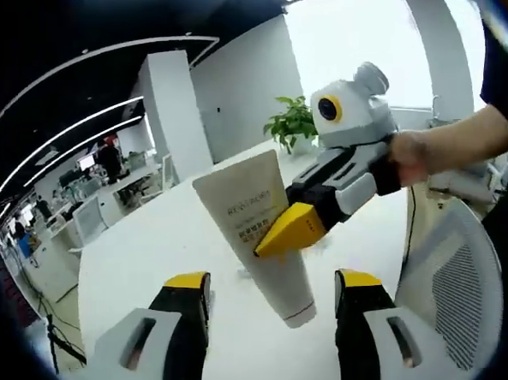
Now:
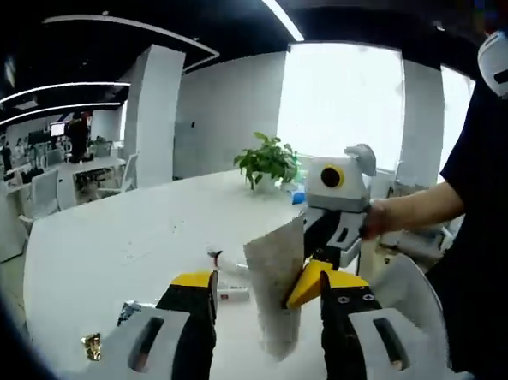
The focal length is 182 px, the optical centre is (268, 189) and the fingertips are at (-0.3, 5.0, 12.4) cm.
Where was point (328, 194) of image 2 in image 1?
[333, 129]
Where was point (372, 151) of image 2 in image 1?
[376, 69]
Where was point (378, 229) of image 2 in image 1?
[420, 168]
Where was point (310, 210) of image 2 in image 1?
[326, 153]
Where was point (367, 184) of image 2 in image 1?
[380, 108]
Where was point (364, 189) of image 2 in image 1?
[373, 113]
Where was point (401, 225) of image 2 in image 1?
[444, 160]
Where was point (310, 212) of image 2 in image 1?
[325, 155]
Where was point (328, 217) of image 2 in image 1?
[342, 156]
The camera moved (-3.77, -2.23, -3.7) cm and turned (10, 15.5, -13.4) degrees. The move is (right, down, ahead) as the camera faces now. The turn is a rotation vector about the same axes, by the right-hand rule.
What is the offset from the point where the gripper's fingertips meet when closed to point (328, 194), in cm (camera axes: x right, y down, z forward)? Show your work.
In image 1: (333, 129)
Lens distortion: too large to triangulate
Depth ≈ 20.1 cm
Right of the camera ≈ 7.0 cm
Down from the camera ≈ 0.6 cm
Offset = (right, down, depth) - fingertips = (7.0, 0.6, 20.1) - (-0.3, 5.0, 12.4) = (7.3, -4.4, 7.7) cm
Between the fingers? no
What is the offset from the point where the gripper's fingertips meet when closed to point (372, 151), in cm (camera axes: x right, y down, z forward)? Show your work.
In image 1: (376, 69)
Lens distortion: too large to triangulate
Depth ≈ 19.6 cm
Right of the camera ≈ 13.0 cm
Down from the camera ≈ -4.7 cm
Offset = (right, down, depth) - fingertips = (13.0, -4.7, 19.6) - (-0.3, 5.0, 12.4) = (13.3, -9.7, 7.2) cm
Between the fingers? no
